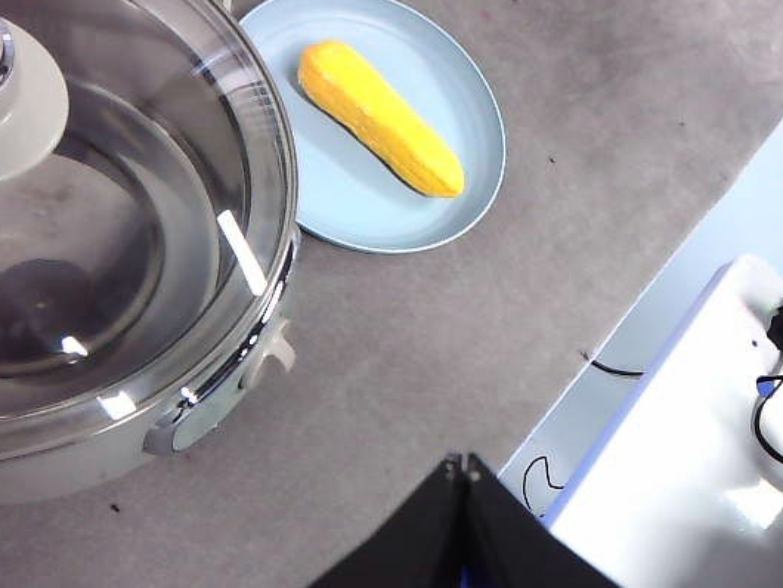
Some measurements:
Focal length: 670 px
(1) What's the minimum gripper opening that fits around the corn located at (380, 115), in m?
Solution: 0.040
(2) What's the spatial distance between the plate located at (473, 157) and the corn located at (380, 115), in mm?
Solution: 82
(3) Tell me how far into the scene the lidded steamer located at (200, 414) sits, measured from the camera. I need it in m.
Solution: 0.290
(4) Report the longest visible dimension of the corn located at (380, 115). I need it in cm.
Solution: 13.5
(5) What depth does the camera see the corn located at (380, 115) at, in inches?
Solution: 17.3
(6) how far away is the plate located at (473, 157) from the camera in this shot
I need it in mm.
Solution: 493
